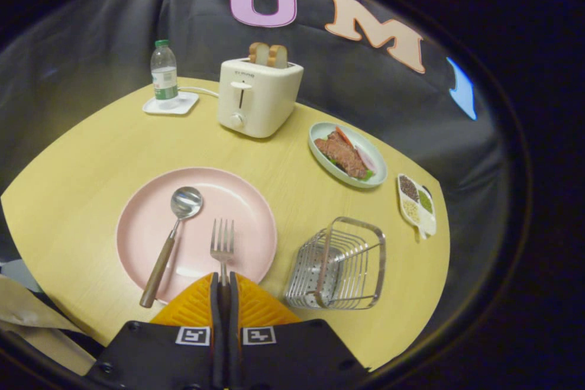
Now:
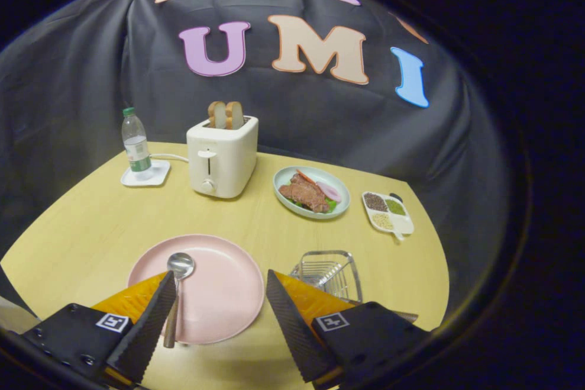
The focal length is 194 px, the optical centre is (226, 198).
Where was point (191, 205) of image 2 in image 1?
[214, 138]
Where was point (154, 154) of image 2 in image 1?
[182, 87]
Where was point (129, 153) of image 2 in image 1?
[156, 81]
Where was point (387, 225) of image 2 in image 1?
[415, 216]
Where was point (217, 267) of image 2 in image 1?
[227, 211]
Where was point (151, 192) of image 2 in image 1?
[172, 120]
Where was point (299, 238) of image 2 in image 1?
[325, 200]
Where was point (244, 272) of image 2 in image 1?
[257, 222]
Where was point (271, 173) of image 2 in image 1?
[308, 124]
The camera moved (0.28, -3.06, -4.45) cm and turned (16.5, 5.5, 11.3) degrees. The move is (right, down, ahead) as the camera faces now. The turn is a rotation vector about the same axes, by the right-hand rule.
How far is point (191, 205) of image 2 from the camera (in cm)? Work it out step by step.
In image 1: (214, 138)
Lens distortion: too large to triangulate
Depth ≈ 43.2 cm
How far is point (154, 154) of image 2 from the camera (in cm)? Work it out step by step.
In image 1: (182, 87)
Lens distortion: too large to triangulate
Depth ≈ 65.4 cm
